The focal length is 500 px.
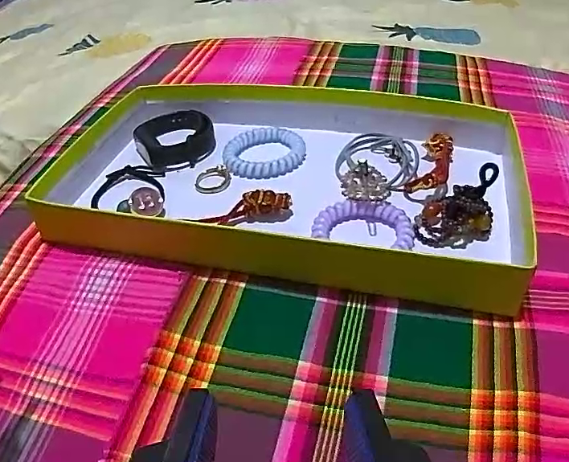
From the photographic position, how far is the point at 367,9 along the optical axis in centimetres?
82.9

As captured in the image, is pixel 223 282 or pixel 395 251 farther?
pixel 223 282

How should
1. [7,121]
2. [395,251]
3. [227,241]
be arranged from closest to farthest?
[395,251]
[227,241]
[7,121]

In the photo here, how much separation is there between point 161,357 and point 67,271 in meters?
0.091

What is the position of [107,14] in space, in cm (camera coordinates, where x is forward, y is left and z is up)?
(95.0, 37.7, 47.7)

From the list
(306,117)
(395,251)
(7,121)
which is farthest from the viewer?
(7,121)

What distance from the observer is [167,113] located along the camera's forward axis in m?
0.365

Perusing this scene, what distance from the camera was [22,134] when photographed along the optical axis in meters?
0.575

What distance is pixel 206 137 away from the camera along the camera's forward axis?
332mm

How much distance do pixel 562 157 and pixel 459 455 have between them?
0.793ft

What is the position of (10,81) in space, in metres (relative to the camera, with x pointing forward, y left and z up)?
(0.713, 0.455, 0.261)

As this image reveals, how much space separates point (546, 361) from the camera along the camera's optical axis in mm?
197

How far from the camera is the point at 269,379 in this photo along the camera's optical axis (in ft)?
0.675

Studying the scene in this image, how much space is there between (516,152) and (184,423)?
256 mm

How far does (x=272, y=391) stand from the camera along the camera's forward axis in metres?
0.201

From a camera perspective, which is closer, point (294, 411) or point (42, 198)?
point (294, 411)

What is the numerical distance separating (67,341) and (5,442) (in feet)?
0.201

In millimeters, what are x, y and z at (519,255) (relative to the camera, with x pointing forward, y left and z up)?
(229, -118, -10)

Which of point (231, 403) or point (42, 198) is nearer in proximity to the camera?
point (231, 403)

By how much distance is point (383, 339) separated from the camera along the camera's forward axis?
0.217 metres

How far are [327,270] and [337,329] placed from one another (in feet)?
0.093

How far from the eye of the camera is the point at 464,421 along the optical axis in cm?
18.2

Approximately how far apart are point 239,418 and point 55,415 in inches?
3.39
